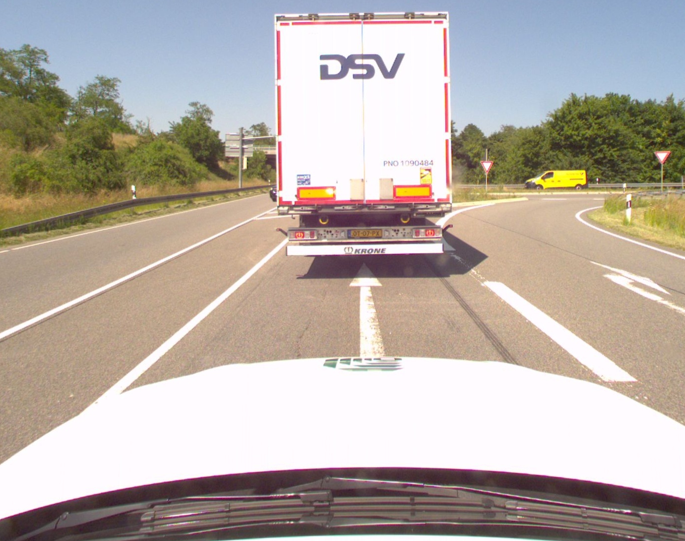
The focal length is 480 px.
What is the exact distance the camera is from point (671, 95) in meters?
50.9

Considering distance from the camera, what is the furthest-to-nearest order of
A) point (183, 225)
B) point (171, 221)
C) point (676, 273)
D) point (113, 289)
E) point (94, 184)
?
1. point (94, 184)
2. point (171, 221)
3. point (183, 225)
4. point (676, 273)
5. point (113, 289)

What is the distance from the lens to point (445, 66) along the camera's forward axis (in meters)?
6.64

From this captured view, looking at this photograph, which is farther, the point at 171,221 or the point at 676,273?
the point at 171,221

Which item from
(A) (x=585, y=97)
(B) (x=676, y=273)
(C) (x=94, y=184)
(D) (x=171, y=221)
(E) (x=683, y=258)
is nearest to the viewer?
(B) (x=676, y=273)

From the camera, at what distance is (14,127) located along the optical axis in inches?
1110

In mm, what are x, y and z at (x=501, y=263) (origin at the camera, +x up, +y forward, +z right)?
(167, 8435, 2778)

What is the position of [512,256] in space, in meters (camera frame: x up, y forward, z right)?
(0.29, 9.04, 3.19)

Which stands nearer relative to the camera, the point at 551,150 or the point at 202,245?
the point at 202,245

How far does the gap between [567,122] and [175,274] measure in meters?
54.0

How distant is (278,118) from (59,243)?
8.29 meters

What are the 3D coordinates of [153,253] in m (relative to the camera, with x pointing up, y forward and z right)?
(0.42, 10.37, -3.96)

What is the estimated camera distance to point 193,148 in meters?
70.8

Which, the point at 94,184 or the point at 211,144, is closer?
the point at 94,184

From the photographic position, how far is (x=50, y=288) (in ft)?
23.9

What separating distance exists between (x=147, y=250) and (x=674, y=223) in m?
16.2

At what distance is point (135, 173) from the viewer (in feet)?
113

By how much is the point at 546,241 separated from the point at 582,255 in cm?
208

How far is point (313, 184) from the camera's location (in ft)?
24.2

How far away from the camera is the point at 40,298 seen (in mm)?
6660

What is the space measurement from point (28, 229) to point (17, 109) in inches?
775

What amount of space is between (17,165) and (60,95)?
49.3 m

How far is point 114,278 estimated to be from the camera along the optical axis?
25.4ft
